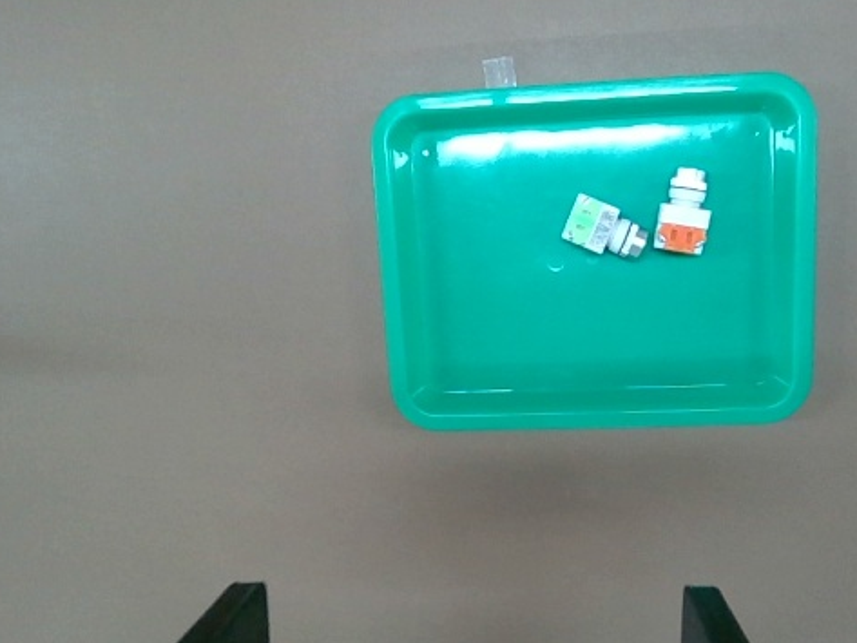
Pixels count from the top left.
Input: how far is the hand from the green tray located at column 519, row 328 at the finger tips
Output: The gap from the gripper tips to the green tray located at column 519, row 328 is around 16.5 in.
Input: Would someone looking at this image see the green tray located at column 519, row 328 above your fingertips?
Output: Yes.
